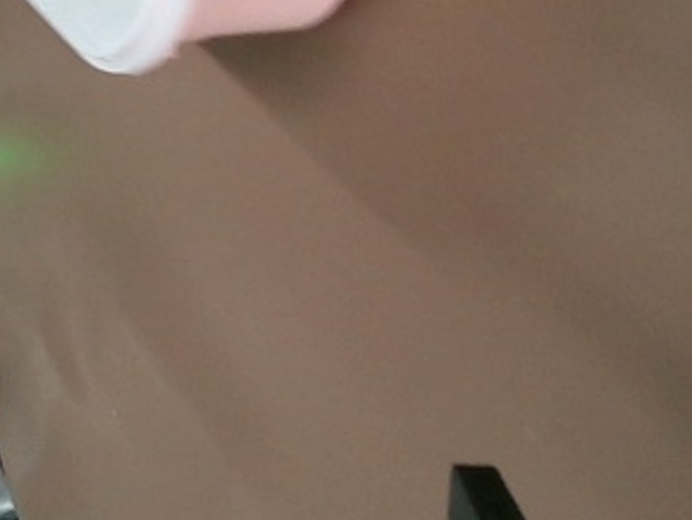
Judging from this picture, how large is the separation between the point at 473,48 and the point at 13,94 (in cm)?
51.6

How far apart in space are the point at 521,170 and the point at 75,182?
435 mm

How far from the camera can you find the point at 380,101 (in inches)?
20.63

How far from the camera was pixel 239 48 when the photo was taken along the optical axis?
0.599 m

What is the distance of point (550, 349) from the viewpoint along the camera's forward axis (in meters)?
0.477

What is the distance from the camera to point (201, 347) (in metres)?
0.676

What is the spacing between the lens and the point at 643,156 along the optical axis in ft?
1.400

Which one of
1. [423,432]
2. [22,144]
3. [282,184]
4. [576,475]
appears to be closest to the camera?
[576,475]

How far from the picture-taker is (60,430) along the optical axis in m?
0.844

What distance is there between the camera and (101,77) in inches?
28.34

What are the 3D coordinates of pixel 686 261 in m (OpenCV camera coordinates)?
(0.147, -0.001, 0.422)

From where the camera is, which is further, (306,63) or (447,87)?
(306,63)

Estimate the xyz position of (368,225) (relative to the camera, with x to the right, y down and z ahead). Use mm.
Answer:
(12, -21, 546)

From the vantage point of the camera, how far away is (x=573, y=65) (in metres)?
0.441

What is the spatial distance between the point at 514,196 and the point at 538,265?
36mm

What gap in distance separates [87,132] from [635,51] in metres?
0.473

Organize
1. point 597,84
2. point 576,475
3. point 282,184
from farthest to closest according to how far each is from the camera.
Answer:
1. point 282,184
2. point 576,475
3. point 597,84

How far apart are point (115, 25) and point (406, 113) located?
0.169 metres

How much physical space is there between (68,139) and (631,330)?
1.664 feet

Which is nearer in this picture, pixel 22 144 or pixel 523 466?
pixel 523 466

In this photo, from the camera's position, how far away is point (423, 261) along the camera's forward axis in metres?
0.522

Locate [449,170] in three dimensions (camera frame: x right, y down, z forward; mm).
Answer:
(54, -49, 499)
